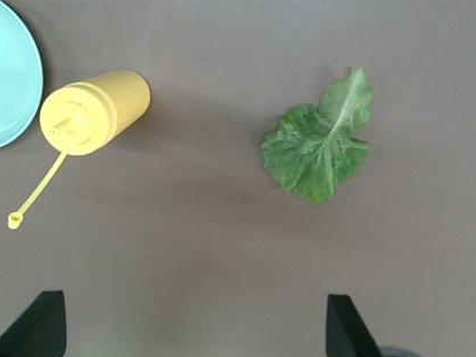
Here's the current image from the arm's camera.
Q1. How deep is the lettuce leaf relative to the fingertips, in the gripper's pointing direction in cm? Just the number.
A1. 37.2

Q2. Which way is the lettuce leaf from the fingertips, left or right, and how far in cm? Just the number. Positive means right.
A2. 11.4

